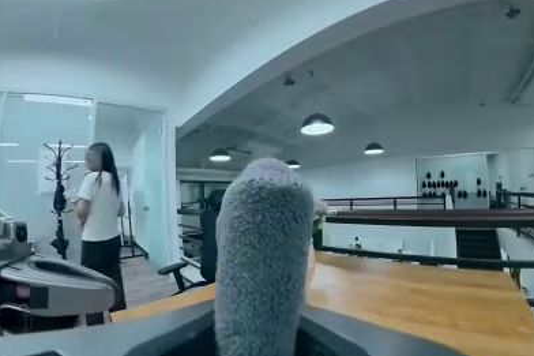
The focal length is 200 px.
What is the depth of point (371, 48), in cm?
245.9
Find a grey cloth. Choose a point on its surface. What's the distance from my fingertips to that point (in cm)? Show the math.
Where the fingertips would meet: pixel (246, 293), depth ≈ 10.7 cm
Grey cloth: pixel (266, 214), depth ≈ 6.8 cm
Forward = object depth − fingertip depth = 6.8 − 10.7 = -3.9 cm
Right of the fingertips ≈ 0.9 cm
Down from the fingertips ≈ -4.7 cm
Straight-line distance = √(forward² + right² + down²) = √((-3.9)² + 0.9² + (-4.7)²) = 6.2 cm
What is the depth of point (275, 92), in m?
3.794
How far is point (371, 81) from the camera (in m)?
3.216
